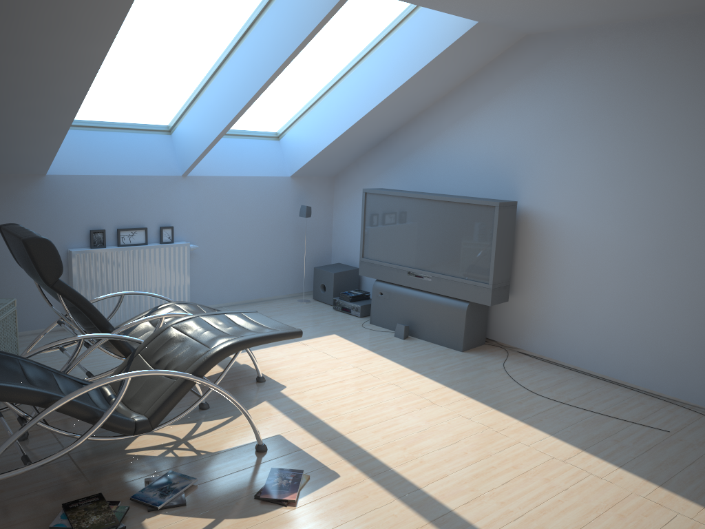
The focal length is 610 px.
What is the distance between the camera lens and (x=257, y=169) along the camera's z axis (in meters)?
7.12

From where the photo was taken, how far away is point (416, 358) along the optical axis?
558 cm

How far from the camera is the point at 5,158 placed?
5.15 meters

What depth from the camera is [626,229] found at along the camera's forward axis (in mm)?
4980

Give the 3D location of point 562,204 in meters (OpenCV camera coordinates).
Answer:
(1.85, -0.53, 5.40)

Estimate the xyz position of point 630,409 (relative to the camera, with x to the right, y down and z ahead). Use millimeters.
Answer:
(2106, 1099, 4629)

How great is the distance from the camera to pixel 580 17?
4.78m

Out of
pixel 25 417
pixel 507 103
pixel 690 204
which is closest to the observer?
pixel 25 417

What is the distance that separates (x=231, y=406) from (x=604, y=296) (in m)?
3.19

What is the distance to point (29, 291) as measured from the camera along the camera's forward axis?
5.71 meters

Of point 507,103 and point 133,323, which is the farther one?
point 507,103

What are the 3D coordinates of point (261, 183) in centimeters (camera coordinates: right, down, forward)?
(-107, -94, 713)

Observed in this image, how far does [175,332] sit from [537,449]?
243 centimetres

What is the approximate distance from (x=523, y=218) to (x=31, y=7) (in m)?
4.22

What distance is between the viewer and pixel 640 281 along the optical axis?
4.93 metres

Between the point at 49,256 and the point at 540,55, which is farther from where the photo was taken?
the point at 540,55

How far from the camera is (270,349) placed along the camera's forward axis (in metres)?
5.65

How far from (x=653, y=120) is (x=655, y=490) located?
277 centimetres

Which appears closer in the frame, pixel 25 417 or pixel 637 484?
pixel 25 417

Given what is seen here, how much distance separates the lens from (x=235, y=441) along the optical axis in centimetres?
386

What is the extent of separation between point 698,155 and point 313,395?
338cm

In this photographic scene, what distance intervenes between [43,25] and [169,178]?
2716 millimetres

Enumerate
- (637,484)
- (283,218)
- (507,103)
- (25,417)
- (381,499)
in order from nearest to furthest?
(25,417), (381,499), (637,484), (507,103), (283,218)
